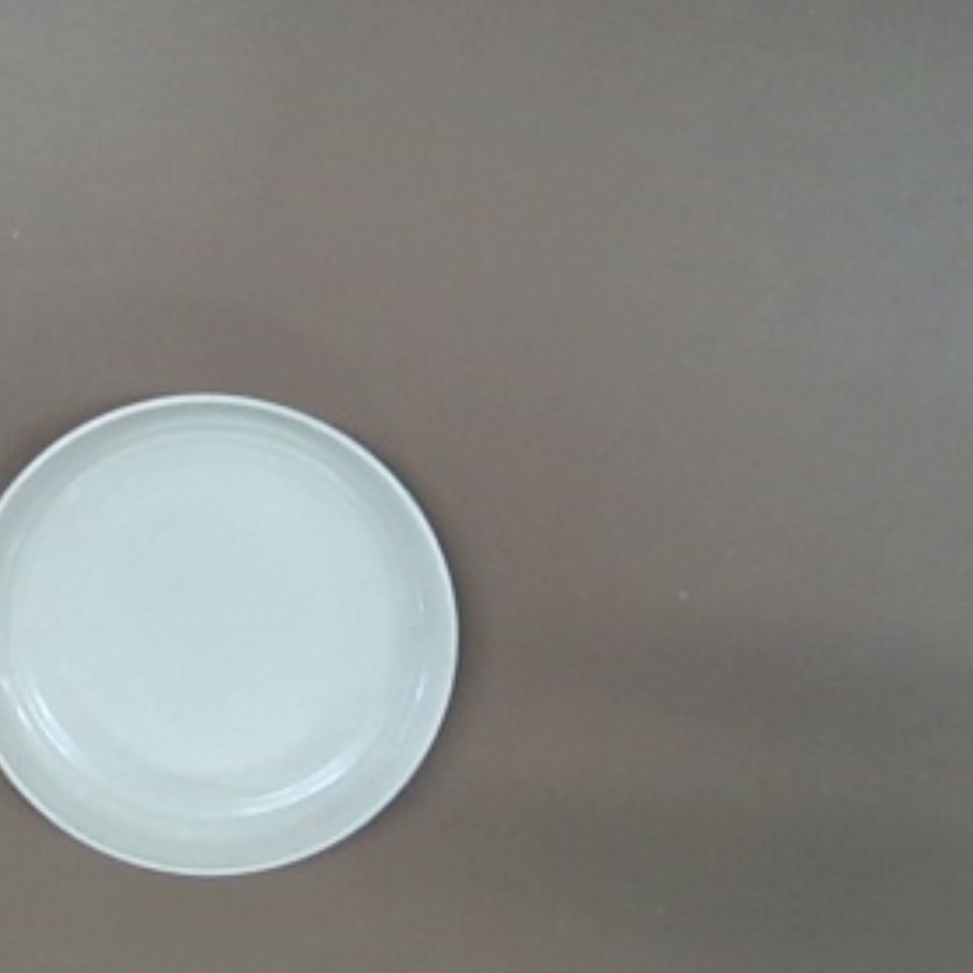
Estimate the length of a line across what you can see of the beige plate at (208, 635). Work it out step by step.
Physical size ≈ 20.1 cm
Edges: (210, 397), (210, 876)
Apparent size = 876 - 397 = 479 px
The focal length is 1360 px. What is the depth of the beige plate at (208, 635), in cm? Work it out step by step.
Distance = focal length · physical size / apparent size = 1360 · 20.1 / 479 = 57.1 cm
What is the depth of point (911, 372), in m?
0.541
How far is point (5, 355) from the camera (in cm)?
54.7
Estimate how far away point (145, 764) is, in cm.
57.4
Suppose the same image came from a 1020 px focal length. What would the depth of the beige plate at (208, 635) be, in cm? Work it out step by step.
Distance = focal length · physical size / apparent size = 1020 · 20.1 / 479 = 42.8 cm
